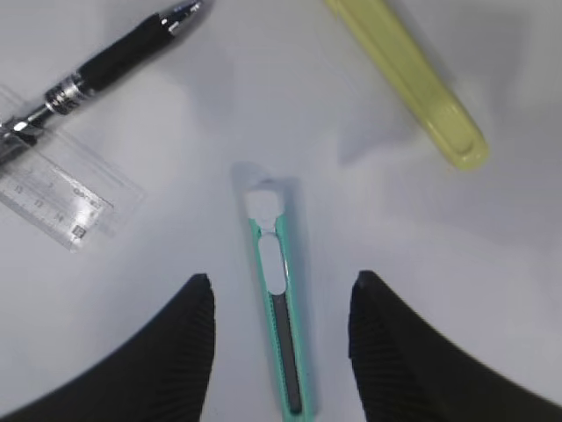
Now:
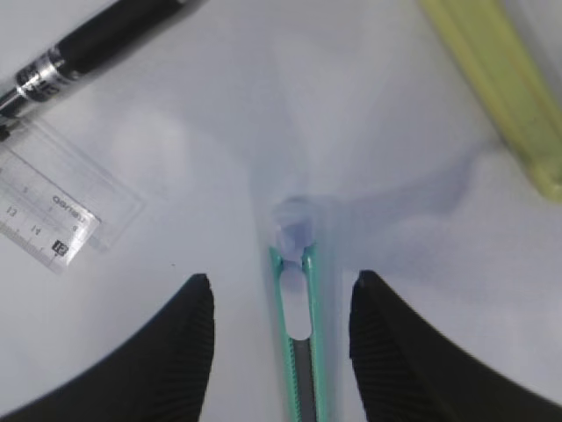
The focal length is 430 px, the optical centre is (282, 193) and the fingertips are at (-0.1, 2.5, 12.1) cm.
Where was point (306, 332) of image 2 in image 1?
[281, 287]
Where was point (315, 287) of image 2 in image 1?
[286, 248]
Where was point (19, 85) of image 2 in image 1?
[48, 102]
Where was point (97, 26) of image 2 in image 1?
[110, 53]
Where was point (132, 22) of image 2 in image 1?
[137, 49]
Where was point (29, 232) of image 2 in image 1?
[52, 219]
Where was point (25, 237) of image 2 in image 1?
[49, 224]
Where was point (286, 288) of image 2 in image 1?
[263, 250]
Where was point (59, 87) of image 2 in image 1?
[79, 102]
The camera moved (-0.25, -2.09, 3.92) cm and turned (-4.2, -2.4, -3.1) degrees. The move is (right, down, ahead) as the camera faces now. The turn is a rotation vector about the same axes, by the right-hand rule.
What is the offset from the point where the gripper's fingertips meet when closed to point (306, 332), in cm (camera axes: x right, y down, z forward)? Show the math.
Match in image 1: (281, 287)
Lens distortion: small
With the camera's turn undone = (281, 287) rotated by (4.2, 2.4, 3.1) degrees = (295, 255)
Shift in y = 255 - 332 = -77 px
Pixels from centre = 255 - 193 = 62 px
Depth = (focal length · move down - pixels from centre · move ahead) / shift = (430 · (-2.09) - 62 · 3.92) / (-77) = (-898.7 - 243.04) / (-77) = -1141.74 / (-77) = 14.8 cm
Right of the camera = (x - centre x) · depth / focal length = (306 - 282) · 14.8 / 430 = 0.8 cm
Down from the camera = (y - centre y) · depth / focal length = (332 - 193) · 14.8 / 430 = 4.8 cm
From the fingertips = (right, down, depth) - fingertips = (0.8, 4.8, 14.8) - (-0.1, 2.5, 12.1) = (0.9, 2.3, 2.7) cm
Would closing now pinch that exact spot? no
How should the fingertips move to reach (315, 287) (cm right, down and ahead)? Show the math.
Match in image 1: (286, 248)
Lens distortion: small
With the camera's turn undone = (286, 248) rotated by (4.2, 2.4, 3.1) degrees = (302, 217)
Shift in y = 217 - 287 = -70 px
Pixels from centre = 217 - 193 = 24 px
Depth = (focal length · move down - pixels from centre · move ahead) / shift = (430 · (-2.09) - 24 · 3.92) / (-70) = (-898.7 - 94.08) / (-70) = -992.78 / (-70) = 14.2 cm
Right of the camera = (x - centre x) · depth / focal length = (315 - 282) · 14.2 / 430 = 1.1 cm
Down from the camera = (y - centre y) · depth / focal length = (287 - 193) · 14.2 / 430 = 3.1 cm
From the fingertips = (right, down, depth) - fingertips = (1.1, 3.1, 14.2) - (-0.1, 2.5, 12.1) = (1.2, 0.6, 2.1) cm
Would closing now pinch that exact spot? no
